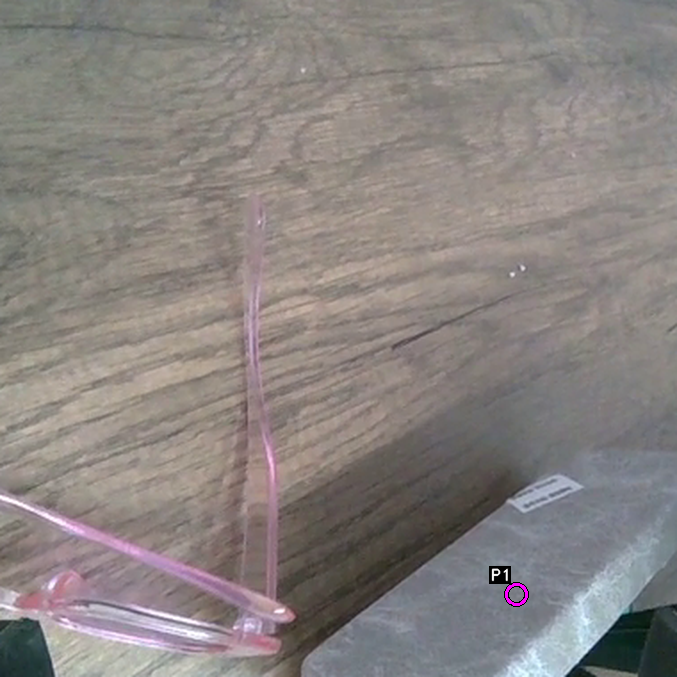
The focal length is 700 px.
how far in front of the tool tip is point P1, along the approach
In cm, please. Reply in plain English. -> Looks like 10cm.
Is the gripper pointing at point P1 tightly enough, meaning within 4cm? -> No
